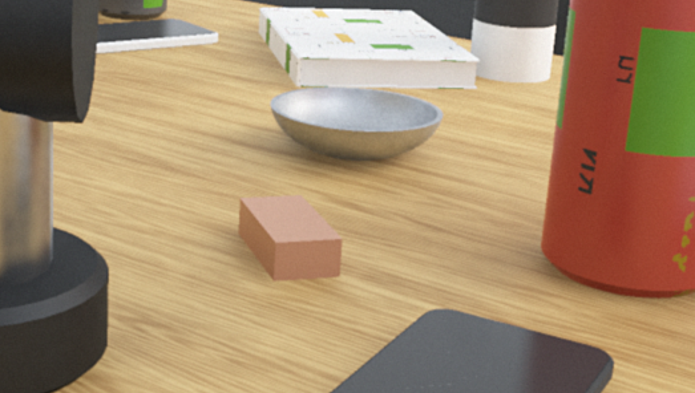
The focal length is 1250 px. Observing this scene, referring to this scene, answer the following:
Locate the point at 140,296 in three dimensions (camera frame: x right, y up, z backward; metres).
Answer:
(-0.084, -0.041, -0.500)

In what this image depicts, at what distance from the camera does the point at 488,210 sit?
63.5 cm

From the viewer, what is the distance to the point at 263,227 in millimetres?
537

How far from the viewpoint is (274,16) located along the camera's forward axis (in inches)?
39.15

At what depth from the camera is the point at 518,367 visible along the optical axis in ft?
1.47

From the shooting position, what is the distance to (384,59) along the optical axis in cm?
86.7

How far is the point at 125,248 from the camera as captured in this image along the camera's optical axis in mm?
549

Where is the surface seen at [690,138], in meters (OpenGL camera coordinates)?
(0.138, 0.023, -0.512)

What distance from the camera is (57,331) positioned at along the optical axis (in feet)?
1.34

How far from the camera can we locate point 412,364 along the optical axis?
0.44 m

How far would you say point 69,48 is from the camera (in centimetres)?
37.5

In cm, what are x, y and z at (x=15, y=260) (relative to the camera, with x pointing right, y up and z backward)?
(-11.1, -2.2, -41.2)
